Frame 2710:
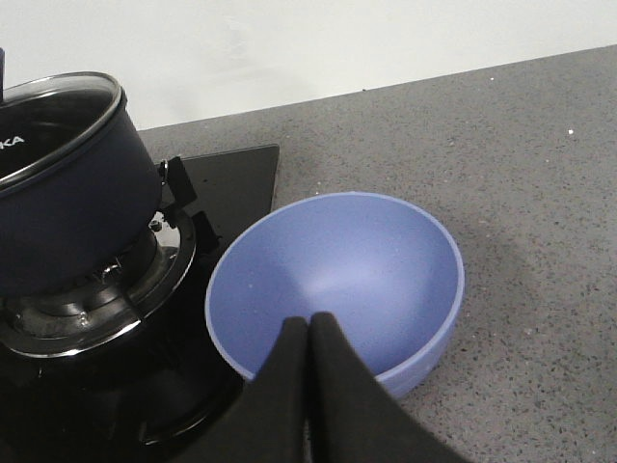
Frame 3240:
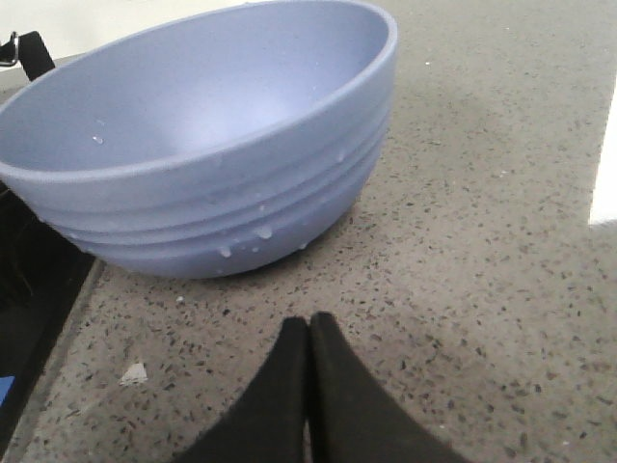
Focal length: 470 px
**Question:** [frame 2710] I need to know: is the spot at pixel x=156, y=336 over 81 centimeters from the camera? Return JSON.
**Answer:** {"estimate": false}

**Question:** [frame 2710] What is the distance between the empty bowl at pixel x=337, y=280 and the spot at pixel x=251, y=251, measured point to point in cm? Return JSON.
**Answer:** {"estimate_cm": 7.2}

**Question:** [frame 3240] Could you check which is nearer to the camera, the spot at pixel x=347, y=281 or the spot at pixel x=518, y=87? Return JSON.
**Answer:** {"estimate": "spot at pixel x=347, y=281"}

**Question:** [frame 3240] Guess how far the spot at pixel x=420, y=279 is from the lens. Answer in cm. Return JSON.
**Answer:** {"estimate_cm": 17.0}

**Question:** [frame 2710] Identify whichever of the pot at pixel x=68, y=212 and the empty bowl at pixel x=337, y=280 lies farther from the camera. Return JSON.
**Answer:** {"estimate": "empty bowl"}

